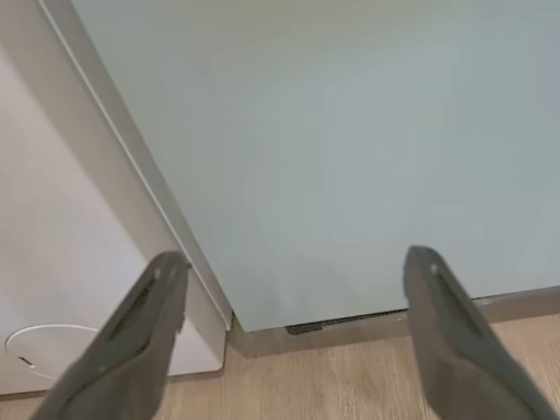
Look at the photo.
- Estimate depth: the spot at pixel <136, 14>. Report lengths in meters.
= 0.227
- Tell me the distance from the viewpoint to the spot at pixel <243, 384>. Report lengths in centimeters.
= 51.3
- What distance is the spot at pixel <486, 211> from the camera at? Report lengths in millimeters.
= 342
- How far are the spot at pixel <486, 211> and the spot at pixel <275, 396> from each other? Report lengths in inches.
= 10.5
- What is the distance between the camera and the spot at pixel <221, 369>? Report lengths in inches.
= 20.7
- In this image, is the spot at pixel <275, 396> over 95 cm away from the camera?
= no
